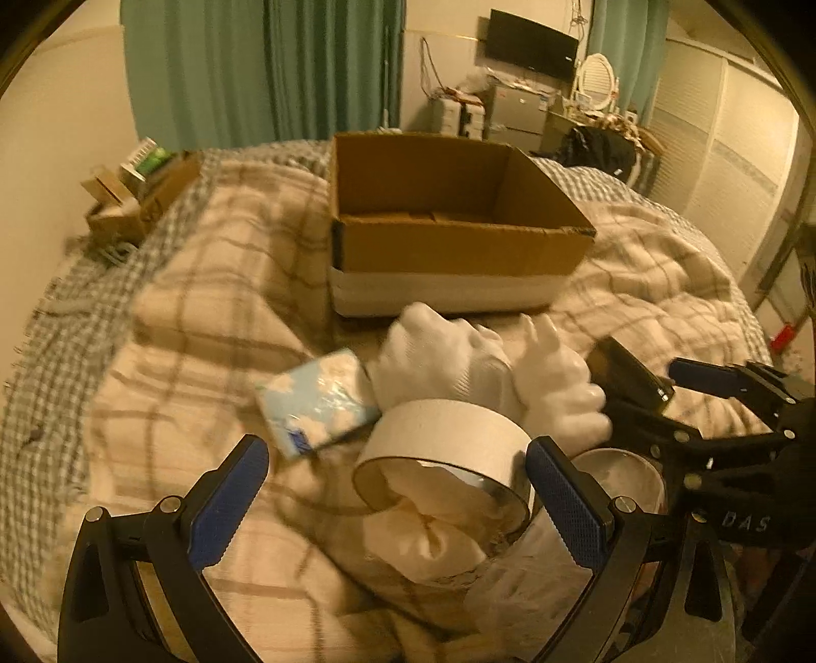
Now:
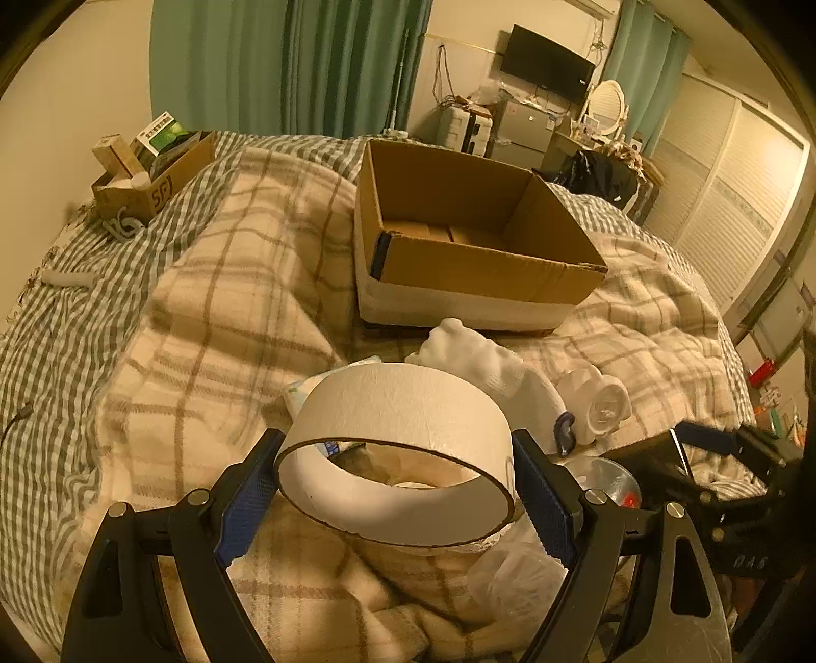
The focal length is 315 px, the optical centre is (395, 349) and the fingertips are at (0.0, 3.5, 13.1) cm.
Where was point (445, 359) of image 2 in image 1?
[414, 345]
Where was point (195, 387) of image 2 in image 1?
[174, 394]
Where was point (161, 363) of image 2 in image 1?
[142, 373]
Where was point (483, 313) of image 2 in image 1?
[466, 293]
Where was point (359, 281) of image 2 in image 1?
[330, 275]
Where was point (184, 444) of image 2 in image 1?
[156, 447]
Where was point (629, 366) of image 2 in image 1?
[633, 336]
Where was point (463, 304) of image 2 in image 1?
[442, 286]
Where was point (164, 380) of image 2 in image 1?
[145, 388]
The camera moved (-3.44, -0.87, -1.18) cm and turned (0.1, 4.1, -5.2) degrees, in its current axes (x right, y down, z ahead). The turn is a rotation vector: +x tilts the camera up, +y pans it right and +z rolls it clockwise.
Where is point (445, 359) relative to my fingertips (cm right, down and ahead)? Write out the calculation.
In image 1: (414, 345)
Lens distortion: small
Without the rotation = (414, 345) rotated by (-0.1, -4.1, 5.2) degrees = (392, 346)
Shift in x = 392 - 445 = -53 px
Pixels from centre = 392 - 395 = -3 px
Depth = (focal length * move right - pixels from centre * move ahead) / shift = (315 * (-3.44) - (-3) * (-1.18)) / (-53) = (-1083.6 - 3.54) / (-53) = -1087.14 / (-53) = 20.5 cm
Right of the camera = (x - centre x) * depth / focal length = (445 - 395) * 20.5 / 315 = 3.3 cm
Down from the camera = (y - centre y) * depth / focal length = (359 - 349) * 20.5 / 315 = 0.7 cm
Offset = (right, down, depth) - fingertips = (3.3, 0.7, 20.5) - (0.0, 3.5, 13.1) = (3.3, -2.8, 7.4) cm
If I closed now, would that point be between the fingertips? no
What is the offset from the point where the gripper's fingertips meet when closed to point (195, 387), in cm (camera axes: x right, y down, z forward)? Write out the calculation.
In image 1: (174, 394)
Lens distortion: too large to triangulate
Estimated depth: about 17.5 cm
Right of the camera: about -13.2 cm
Down from the camera: about 2.5 cm
Offset = (right, down, depth) - fingertips = (-13.2, 2.5, 17.5) - (0.0, 3.5, 13.1) = (-13.2, -1.0, 4.4) cm
If I closed now, would that point be between the fingertips? no
